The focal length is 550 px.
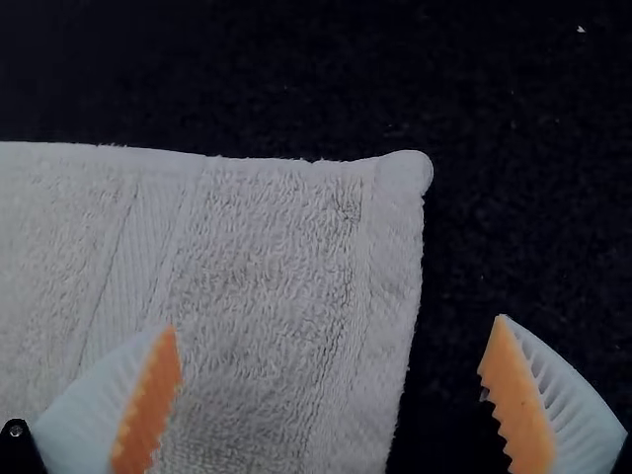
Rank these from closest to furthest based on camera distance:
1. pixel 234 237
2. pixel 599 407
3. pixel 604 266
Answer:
pixel 599 407
pixel 604 266
pixel 234 237

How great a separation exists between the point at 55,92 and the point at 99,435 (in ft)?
0.487

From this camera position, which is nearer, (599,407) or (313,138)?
(599,407)

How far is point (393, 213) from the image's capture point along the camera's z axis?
124mm

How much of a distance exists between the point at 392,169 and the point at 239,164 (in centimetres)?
4.2

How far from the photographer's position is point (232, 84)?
157mm

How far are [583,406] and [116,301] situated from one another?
0.116 meters

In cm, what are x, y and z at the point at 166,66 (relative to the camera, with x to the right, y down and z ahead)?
(-5.3, -6.1, 16.8)

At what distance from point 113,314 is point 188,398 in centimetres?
3.3

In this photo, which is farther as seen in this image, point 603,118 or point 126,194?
point 126,194

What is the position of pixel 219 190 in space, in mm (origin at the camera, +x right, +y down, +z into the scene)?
(-27, -15, 141)

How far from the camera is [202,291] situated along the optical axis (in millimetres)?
131

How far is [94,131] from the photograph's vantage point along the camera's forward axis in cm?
16.5

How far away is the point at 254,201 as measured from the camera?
137mm

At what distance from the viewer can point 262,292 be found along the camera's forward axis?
5.01 inches

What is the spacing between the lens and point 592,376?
104 millimetres

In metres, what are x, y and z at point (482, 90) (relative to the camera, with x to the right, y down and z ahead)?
(0.043, -0.042, 0.137)

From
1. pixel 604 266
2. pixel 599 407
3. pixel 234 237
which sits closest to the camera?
pixel 599 407

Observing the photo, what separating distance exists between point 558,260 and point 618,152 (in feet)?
0.120

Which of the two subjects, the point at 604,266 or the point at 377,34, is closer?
the point at 604,266

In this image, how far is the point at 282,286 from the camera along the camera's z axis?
4.99 inches

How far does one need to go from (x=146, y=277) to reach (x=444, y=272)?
0.075 meters

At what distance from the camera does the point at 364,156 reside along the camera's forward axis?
5.40 inches
